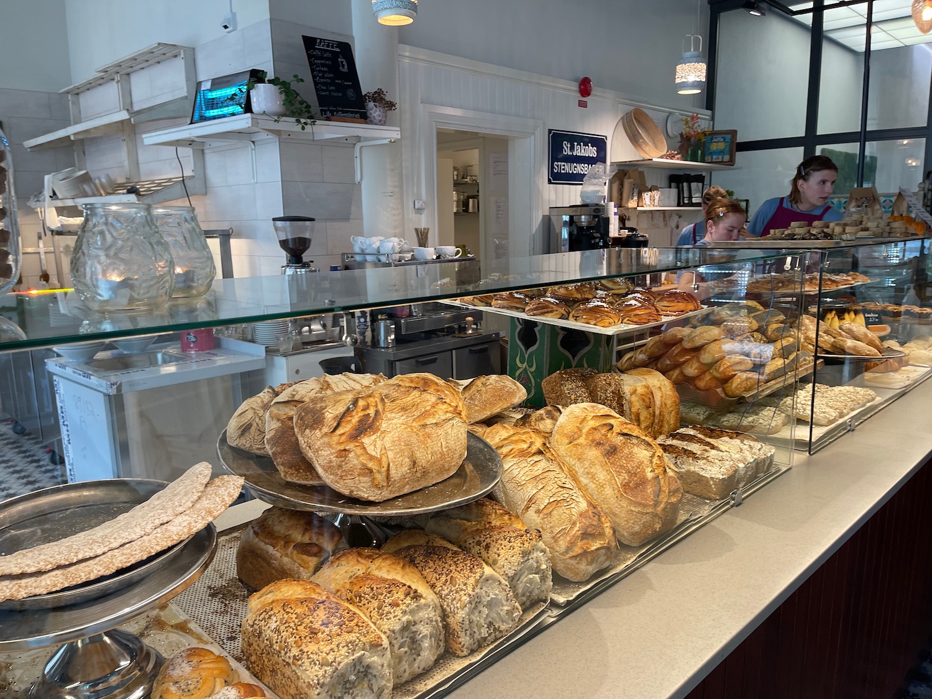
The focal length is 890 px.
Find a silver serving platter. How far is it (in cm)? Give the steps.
Location: (402, 505)
Endpoints: (220, 460), (494, 486)
Size in the image = sqrt((494 - 220)**2 + (486 - 460)**2) = 275 px
Actual size ~ 39.6 cm
Distance = focal length * actual size / size in the image = 890 * 39.6 / 275 = 128.2 cm
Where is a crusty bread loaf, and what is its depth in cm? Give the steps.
Location: (384, 435)
Endpoints: (300, 447), (466, 424)
Size in the image = sqrt((466 - 300)**2 + (447 - 424)**2) = 168 px
Actual size ~ 24.0 cm
Distance = focal length * actual size / size in the image = 890 * 24.0 / 168 = 127.1 cm
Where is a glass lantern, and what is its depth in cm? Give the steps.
Location: (121, 259)
Endpoints: (102, 204), (138, 309)
Size in the image = sqrt((138 - 102)**2 + (309 - 204)**2) = 111 px
Actual size ~ 15.4 cm
Distance = focal length * actual size / size in the image = 890 * 15.4 / 111 = 123.5 cm
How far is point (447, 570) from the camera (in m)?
1.299
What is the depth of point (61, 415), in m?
1.098
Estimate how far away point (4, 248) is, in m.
1.280
